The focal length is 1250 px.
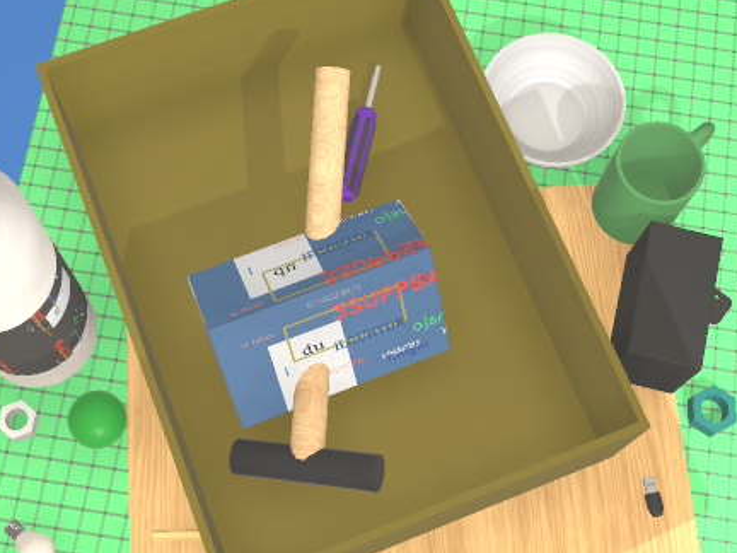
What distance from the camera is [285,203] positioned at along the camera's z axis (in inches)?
39.15

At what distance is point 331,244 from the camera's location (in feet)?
2.899

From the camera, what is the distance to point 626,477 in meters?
0.940

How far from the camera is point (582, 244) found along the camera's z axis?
0.995m

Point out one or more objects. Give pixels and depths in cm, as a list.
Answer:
- bulb (31, 545): 88.7 cm
- hammer (314, 381): 89.0 cm
- bowl (558, 98): 102.9 cm
- mug (652, 173): 100.8 cm

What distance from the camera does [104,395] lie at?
911 millimetres

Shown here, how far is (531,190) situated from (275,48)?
0.256 m

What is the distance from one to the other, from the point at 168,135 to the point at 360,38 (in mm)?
180

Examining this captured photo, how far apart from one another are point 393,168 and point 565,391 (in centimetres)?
22.4

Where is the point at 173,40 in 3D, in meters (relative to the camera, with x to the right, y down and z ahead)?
(-0.145, -0.176, 0.926)

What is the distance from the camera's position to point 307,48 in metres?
1.022

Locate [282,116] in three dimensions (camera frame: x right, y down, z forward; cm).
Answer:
(-7.0, -13.0, 101.7)

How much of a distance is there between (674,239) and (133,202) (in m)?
0.418

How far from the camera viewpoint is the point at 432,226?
3.256ft

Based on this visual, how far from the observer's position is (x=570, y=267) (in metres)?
0.862

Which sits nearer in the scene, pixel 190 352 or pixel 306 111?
pixel 190 352
